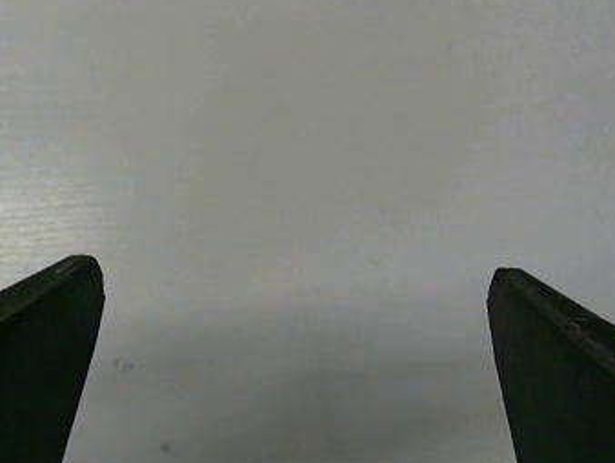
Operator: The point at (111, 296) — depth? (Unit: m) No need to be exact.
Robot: 0.31 m
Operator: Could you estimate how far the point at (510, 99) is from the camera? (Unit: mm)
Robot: 374 mm
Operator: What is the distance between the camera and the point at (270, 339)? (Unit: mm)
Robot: 328 mm
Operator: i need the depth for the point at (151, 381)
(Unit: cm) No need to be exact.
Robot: 31 cm
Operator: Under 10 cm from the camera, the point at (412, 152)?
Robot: no
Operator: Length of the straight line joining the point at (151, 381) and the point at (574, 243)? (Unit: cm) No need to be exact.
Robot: 23 cm
